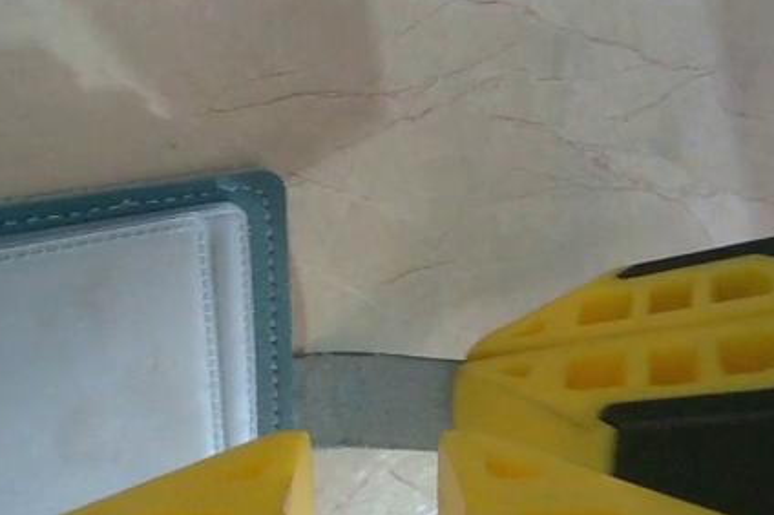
Prompt: Would it be wrong to say the gripper is to the right of the whitish card at <13, 378> in the wrist camera image?
A) yes B) no
Response: B)

Prompt: Was the camera aimed too far left to have the whitish card at <13, 378> centred?
A) no B) yes
Response: A)

